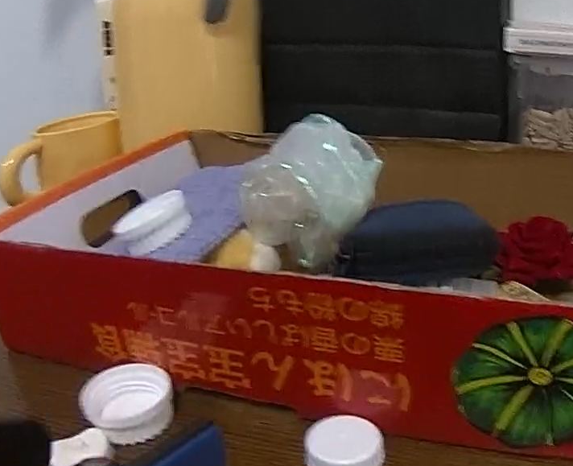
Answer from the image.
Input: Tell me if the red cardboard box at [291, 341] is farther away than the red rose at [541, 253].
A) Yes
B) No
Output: B
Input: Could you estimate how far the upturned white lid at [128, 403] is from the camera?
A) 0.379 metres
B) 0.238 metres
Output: B
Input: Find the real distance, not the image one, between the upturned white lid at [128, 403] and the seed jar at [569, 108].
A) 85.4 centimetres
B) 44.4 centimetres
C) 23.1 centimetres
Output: B
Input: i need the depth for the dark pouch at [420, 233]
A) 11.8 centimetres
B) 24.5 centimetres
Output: B
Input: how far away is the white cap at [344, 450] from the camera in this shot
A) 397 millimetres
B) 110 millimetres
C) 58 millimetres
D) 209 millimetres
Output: D
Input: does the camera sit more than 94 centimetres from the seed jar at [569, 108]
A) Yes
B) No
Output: B
